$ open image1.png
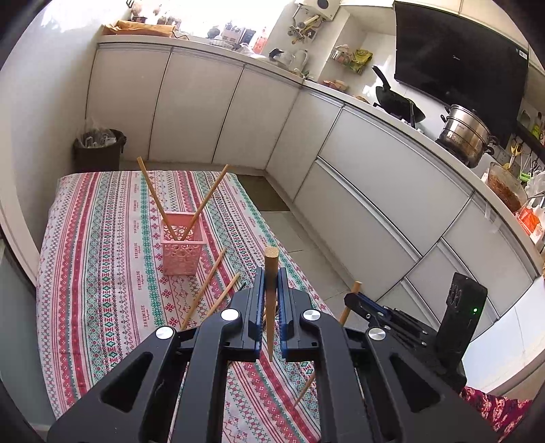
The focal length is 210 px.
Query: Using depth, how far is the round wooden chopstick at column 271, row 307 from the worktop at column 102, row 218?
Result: 460 mm
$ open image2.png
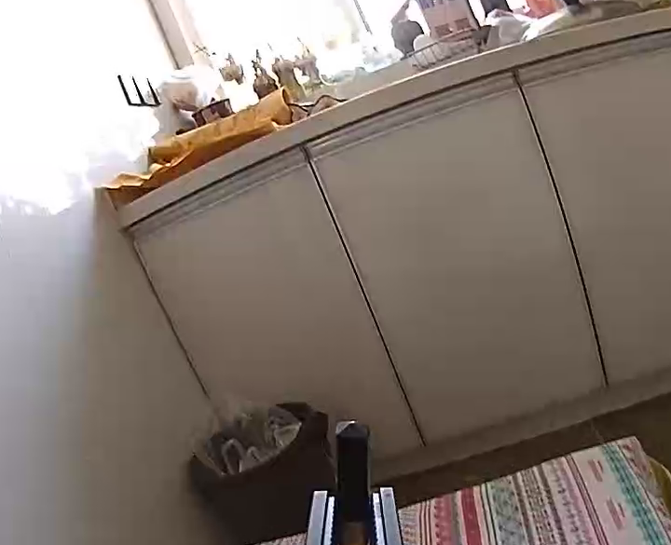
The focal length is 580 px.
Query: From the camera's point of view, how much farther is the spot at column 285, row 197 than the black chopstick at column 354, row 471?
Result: 943 mm
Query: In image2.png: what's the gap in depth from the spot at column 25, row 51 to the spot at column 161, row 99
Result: 547 mm
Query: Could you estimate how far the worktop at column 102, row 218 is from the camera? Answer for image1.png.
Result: 365 mm
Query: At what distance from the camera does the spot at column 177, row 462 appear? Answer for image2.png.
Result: 989 mm
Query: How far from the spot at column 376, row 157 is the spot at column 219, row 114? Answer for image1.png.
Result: 838 mm
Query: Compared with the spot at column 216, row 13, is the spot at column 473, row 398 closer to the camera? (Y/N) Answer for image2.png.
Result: Y
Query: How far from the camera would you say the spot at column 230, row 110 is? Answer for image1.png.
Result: 1040 mm
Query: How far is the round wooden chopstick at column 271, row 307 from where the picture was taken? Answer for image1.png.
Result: 126 mm
